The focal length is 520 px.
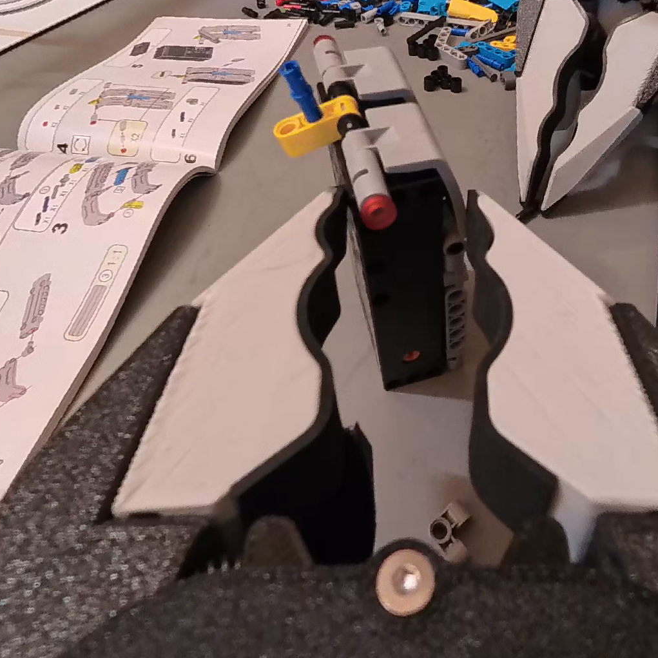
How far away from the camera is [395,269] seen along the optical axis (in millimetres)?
147

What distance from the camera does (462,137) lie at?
0.286m

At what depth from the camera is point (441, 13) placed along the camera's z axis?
36.3 cm

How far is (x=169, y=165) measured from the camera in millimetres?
289

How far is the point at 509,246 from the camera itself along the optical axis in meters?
0.103

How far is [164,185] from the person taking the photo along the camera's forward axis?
26.9cm

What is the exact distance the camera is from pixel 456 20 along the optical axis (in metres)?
0.352

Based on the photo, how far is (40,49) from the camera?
1.360ft

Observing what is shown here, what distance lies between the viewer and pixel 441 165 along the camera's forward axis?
11.8cm
